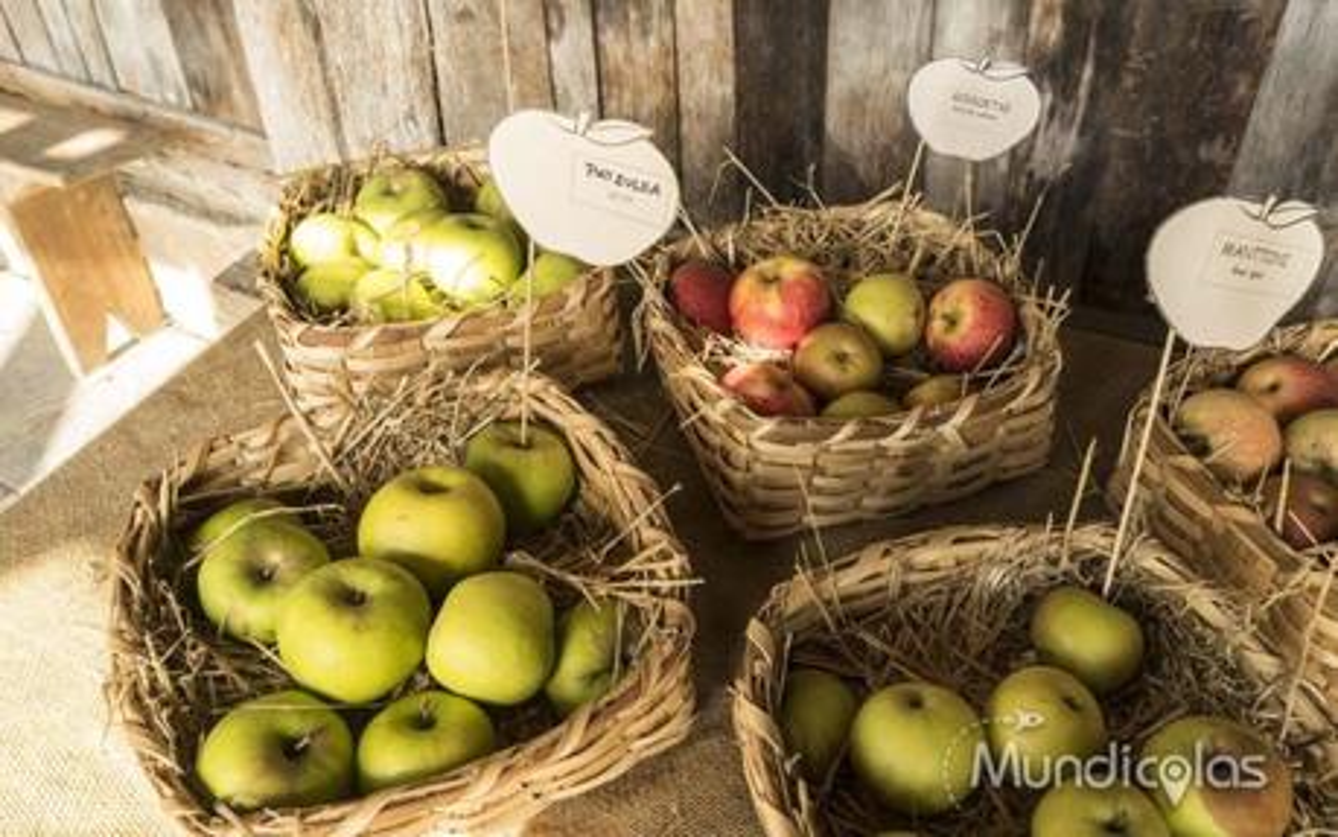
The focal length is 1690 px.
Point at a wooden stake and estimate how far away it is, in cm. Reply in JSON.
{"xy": [1138, 462], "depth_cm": 91.8}
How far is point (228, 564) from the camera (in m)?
0.976
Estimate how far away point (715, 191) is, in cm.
145.7
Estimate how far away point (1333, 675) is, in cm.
91.9
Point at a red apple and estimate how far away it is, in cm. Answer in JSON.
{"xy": [779, 301], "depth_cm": 112.9}
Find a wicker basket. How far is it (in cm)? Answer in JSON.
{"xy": [870, 447], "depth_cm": 101.2}
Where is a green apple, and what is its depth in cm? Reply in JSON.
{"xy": [278, 753], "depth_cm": 88.3}
